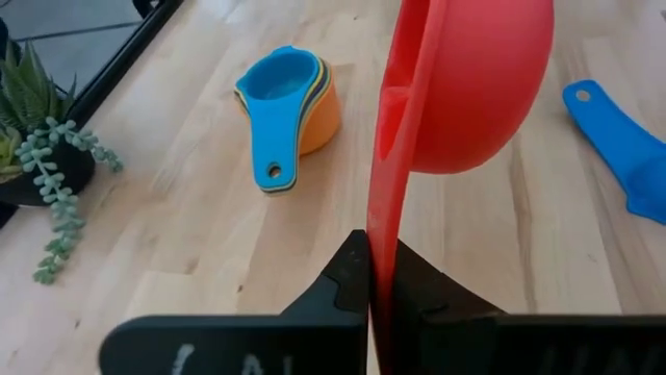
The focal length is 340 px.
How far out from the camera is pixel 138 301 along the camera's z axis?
0.261 meters

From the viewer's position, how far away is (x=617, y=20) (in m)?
0.322

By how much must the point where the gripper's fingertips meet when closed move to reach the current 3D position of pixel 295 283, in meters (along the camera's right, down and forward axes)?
(-0.039, 0.048, 0.132)

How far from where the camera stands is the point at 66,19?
3065 millimetres

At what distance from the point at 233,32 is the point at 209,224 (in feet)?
1.052

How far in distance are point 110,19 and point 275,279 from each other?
3562mm

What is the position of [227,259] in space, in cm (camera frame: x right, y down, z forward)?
(-8.5, 5.4, 26.5)

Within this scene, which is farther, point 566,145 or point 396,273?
point 566,145

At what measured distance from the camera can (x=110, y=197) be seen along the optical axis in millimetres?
338

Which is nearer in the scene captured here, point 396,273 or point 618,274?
point 396,273

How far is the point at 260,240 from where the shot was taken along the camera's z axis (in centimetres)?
26.9

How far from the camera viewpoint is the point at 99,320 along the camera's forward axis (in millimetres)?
259

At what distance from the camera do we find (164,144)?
0.367 metres

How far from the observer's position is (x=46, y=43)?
284.3 cm

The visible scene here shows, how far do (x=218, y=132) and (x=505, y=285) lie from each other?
301mm

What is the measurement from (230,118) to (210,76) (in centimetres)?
9.9

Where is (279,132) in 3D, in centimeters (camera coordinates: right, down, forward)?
(-4.0, -4.2, 24.3)

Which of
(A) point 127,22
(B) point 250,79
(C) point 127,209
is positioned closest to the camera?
(B) point 250,79

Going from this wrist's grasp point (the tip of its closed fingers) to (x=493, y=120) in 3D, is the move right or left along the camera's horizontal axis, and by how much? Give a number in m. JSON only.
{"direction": "right", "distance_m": 0.028}

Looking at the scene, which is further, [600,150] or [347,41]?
[347,41]

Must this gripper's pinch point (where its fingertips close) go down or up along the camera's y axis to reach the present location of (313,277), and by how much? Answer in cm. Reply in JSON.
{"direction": "down", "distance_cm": 4.3}

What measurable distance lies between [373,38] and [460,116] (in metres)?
0.357

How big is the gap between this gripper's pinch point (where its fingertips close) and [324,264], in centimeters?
14.1

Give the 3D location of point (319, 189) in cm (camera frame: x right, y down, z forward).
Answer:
(-1.3, -0.2, 28.5)

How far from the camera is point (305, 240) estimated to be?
26.0 centimetres

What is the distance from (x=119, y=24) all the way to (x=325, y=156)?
331.4 centimetres

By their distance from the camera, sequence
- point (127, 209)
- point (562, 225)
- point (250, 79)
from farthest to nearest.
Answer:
point (127, 209)
point (250, 79)
point (562, 225)
